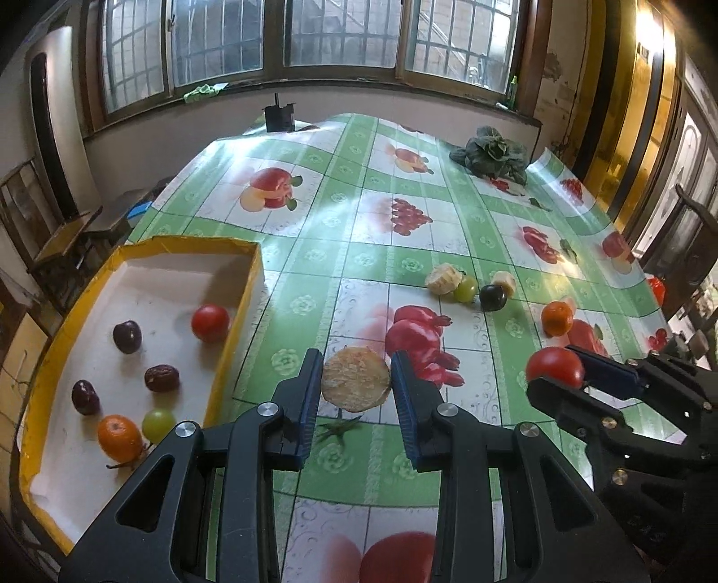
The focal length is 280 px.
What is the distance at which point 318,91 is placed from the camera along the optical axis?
103.8cm

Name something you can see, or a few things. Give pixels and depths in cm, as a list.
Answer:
- banana slice (356,379): 11.6 cm
- yellow-rimmed box (242,314): 18.8 cm
- tabletop (404,215): 35.5 cm

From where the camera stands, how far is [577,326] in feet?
0.80

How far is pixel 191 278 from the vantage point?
0.809ft

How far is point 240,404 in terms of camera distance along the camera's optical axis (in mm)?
176

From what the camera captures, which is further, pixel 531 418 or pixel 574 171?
pixel 574 171

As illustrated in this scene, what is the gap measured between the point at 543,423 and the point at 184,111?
1728 millimetres

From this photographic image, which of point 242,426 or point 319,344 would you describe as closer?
point 242,426

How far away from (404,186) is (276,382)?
1.179 feet

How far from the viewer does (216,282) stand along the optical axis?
24.7 centimetres

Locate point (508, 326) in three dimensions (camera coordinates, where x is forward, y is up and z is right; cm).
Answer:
(23.9, -3.3, 14.9)

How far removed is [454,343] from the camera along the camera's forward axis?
0.23 metres

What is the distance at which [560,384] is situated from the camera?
0.315 feet

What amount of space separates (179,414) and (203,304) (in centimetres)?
10.7

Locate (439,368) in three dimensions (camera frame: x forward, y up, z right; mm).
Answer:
(208, -60, 67)

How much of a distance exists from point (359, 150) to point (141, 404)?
0.48 metres

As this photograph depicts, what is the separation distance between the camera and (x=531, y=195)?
48.1cm
